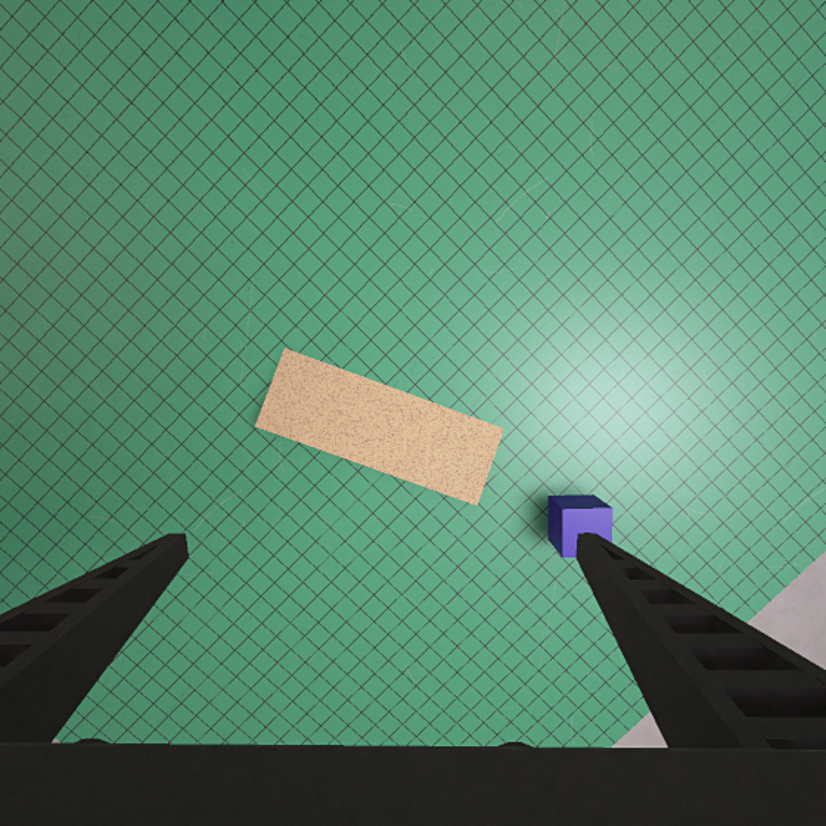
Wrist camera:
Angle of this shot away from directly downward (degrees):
6
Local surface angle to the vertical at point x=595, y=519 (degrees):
90
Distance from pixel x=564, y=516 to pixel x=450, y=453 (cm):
7.5
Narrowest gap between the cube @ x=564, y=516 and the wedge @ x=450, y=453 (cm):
4.2
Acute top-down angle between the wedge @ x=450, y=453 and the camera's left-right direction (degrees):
20
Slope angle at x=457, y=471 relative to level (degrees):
8
